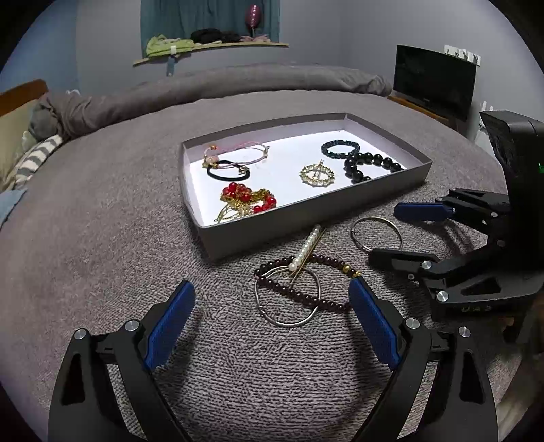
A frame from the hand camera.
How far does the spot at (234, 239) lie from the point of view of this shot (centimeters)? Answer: 14.7 centimeters
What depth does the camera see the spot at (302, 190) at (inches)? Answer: 8.5 inches
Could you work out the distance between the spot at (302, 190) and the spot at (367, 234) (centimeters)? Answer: 8.2 centimeters
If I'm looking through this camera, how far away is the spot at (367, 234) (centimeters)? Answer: 16.7 centimeters
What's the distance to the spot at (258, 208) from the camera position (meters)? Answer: 0.187 meters
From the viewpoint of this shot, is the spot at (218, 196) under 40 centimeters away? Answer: Yes
